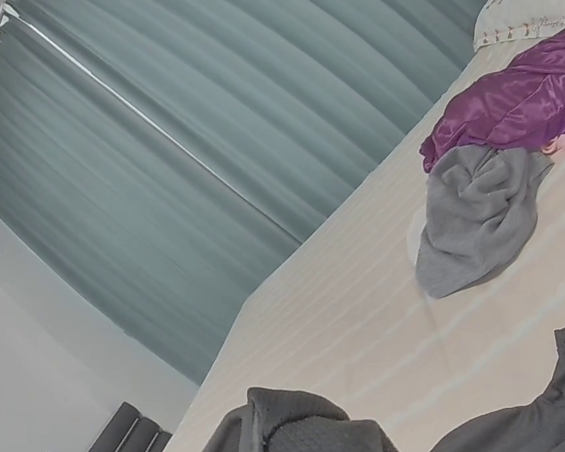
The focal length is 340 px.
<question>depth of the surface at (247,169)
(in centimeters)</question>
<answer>179.1 centimeters</answer>
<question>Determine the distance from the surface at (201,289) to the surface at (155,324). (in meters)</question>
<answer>0.597 meters</answer>
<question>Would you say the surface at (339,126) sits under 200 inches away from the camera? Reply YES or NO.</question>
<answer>YES</answer>
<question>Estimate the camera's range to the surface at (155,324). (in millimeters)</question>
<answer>2425 millimeters</answer>
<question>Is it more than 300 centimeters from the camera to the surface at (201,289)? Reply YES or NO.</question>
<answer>NO</answer>
